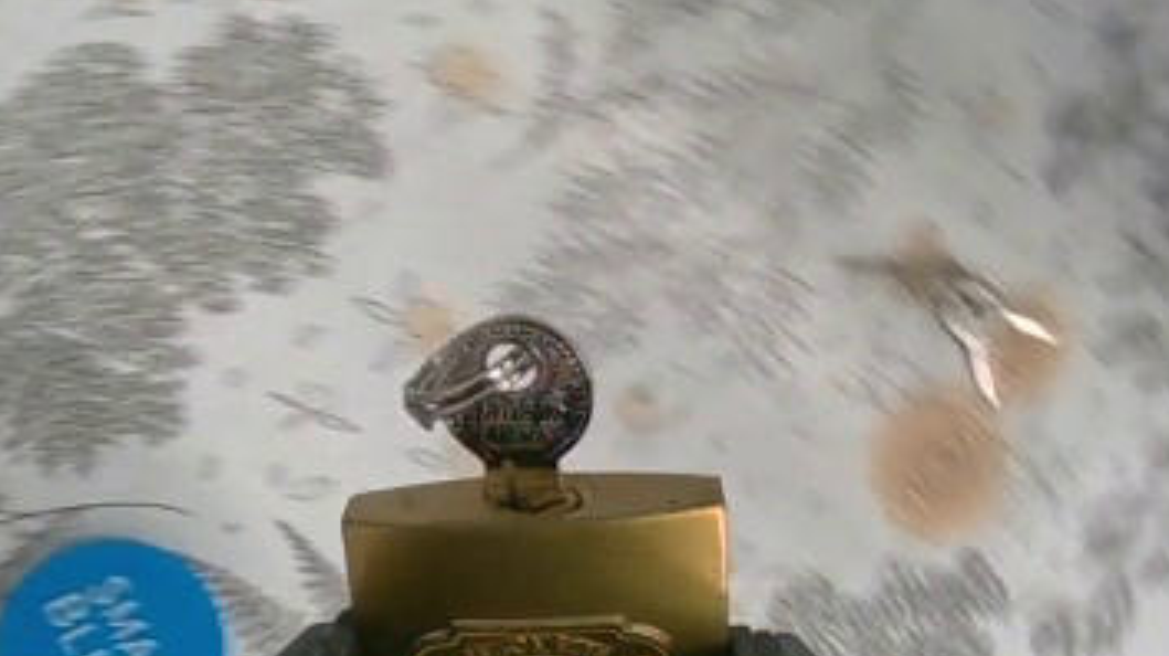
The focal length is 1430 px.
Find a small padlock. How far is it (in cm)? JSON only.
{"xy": [534, 581], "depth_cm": 13.5}
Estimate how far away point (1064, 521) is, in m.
0.402
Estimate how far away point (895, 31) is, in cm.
37.9
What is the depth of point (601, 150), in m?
0.354
